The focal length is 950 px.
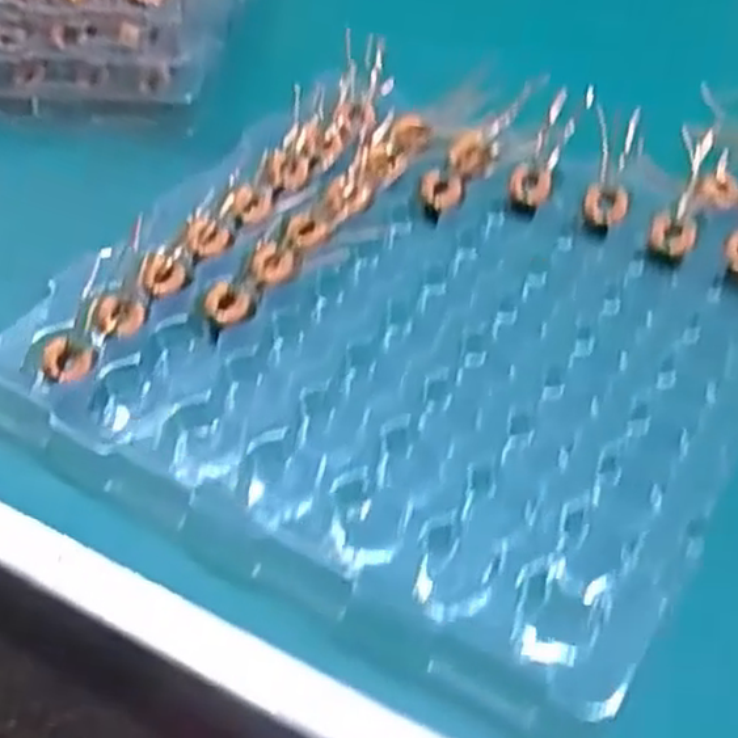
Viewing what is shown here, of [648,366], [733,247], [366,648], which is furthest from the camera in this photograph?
[733,247]

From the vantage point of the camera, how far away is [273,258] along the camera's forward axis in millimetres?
437

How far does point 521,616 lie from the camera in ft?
1.023

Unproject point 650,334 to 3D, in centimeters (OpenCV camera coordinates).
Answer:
(12.4, -1.5, 42.3)

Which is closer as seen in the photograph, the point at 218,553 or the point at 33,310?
the point at 218,553

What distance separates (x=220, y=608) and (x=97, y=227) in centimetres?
21.4

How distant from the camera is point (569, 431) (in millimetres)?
378

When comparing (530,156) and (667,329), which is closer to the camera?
(667,329)

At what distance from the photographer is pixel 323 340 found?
0.417m

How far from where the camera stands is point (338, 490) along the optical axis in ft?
1.152

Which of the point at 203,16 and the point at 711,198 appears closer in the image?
the point at 711,198

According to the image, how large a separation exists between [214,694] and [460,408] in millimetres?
150

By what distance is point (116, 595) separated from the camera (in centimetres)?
32.8

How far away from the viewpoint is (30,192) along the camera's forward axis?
1.637 ft

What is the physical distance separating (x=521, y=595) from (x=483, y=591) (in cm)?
1.3

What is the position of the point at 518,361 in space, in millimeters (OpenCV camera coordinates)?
(63, -3, 406)

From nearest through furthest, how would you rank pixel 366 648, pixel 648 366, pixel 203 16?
pixel 366 648
pixel 648 366
pixel 203 16

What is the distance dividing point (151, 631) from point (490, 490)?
13.4cm

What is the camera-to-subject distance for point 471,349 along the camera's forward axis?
415mm

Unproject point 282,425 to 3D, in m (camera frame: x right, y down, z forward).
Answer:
(-0.034, 0.022, 0.369)

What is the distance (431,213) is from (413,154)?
34 millimetres

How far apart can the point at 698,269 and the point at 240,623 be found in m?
0.263

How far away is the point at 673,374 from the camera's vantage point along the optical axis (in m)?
0.401
